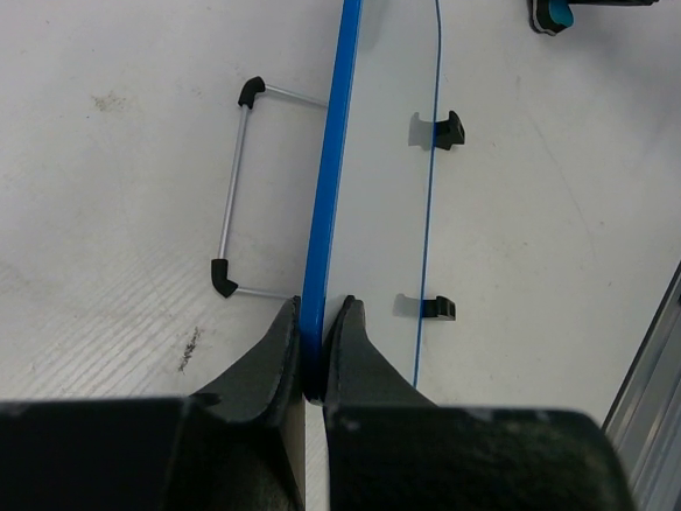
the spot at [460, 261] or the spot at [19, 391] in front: spot at [19, 391]
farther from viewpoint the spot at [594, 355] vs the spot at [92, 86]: spot at [594, 355]
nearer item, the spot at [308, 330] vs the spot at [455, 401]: spot at [308, 330]
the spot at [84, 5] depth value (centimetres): 30.6
